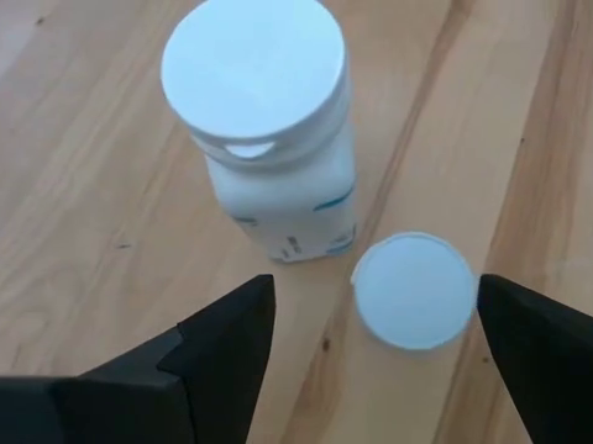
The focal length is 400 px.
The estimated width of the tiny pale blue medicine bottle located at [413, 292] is 2.7 centimeters.
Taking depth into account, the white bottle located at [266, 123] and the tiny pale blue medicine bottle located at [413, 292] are 4.6 centimeters apart.
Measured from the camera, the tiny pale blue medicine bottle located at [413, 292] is 8.7 centimeters away.
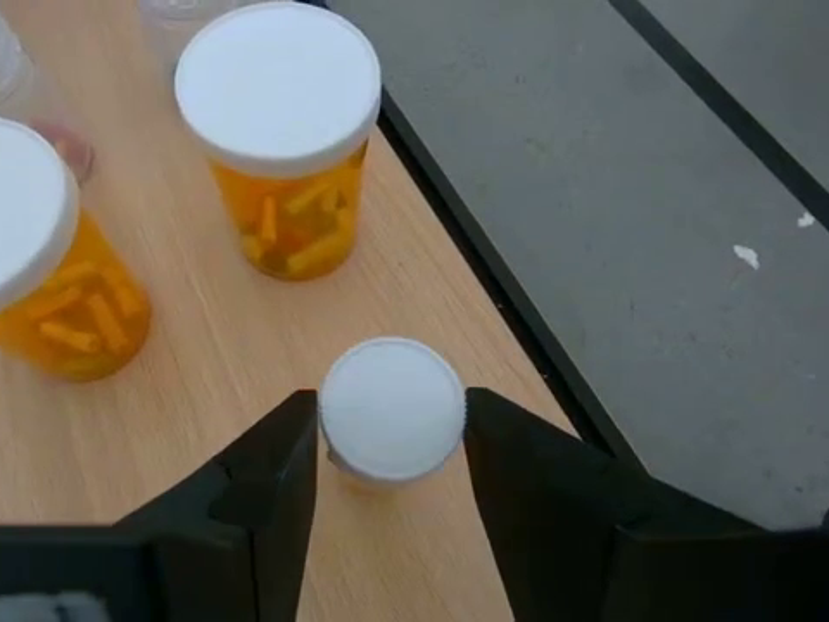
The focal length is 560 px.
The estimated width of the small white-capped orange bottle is 2.5 centimeters.
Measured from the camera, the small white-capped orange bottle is 9.5 centimeters away.
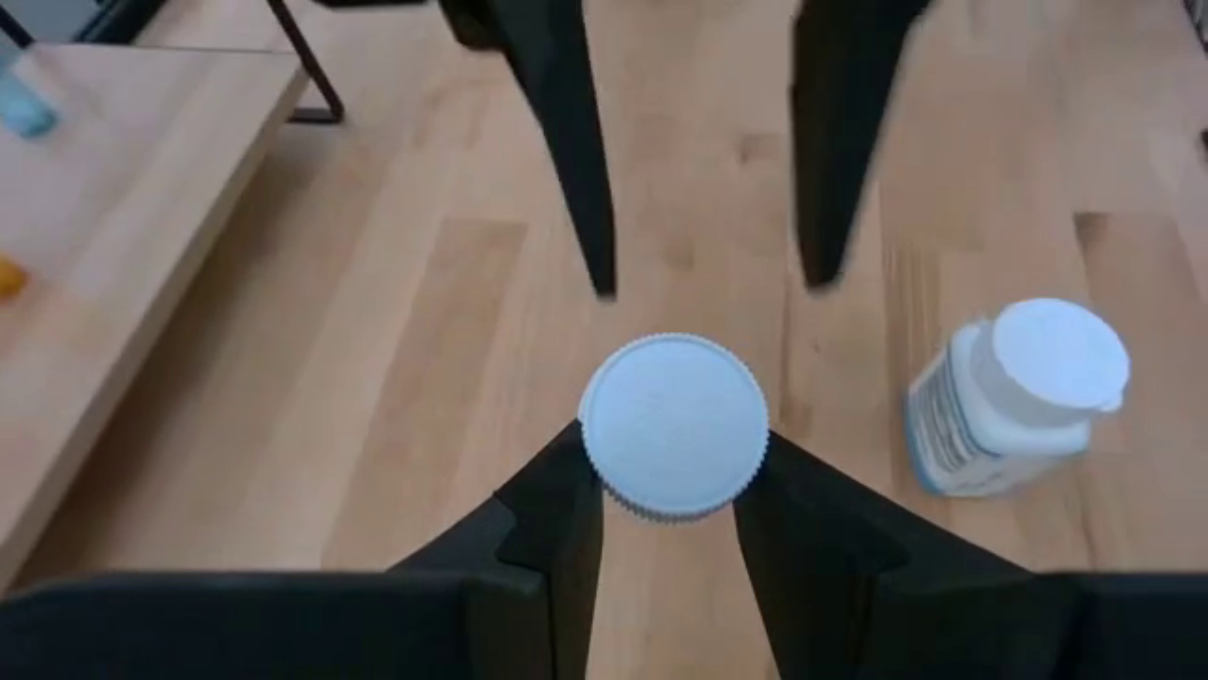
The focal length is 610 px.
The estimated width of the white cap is 2.5 centimeters.
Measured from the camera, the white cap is 8.3 centimeters away.
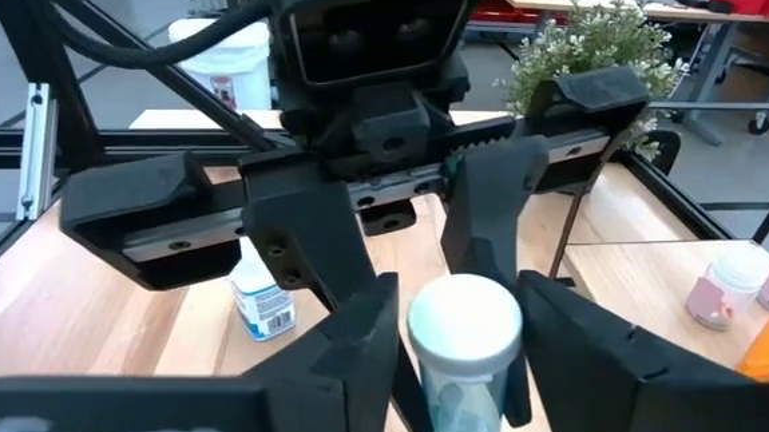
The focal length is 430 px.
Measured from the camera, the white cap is 10.1 centimeters away.
